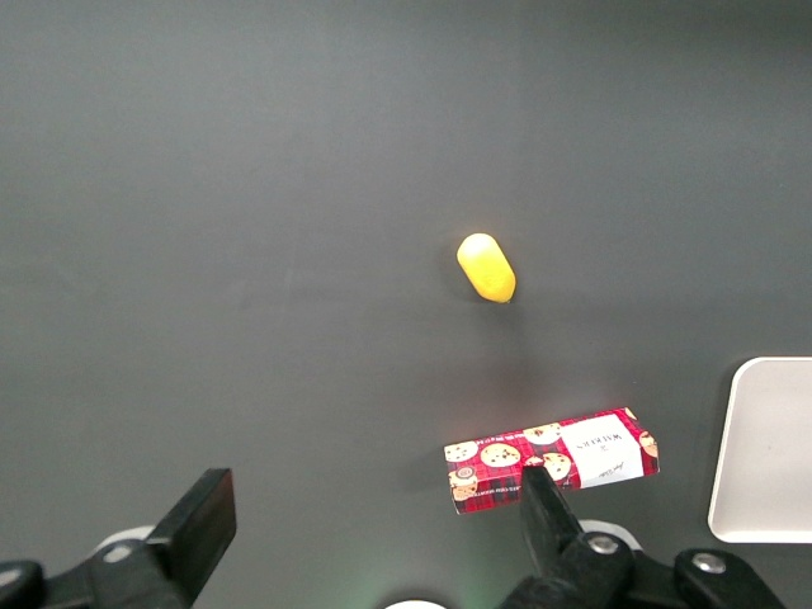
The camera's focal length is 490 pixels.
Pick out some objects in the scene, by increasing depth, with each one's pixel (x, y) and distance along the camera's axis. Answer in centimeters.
yellow plastic lemon: [480, 256], 52.5 cm
red plaid box: [603, 447], 54.7 cm
white tray: [763, 489], 63.3 cm
white round object: [138, 533], 66.2 cm

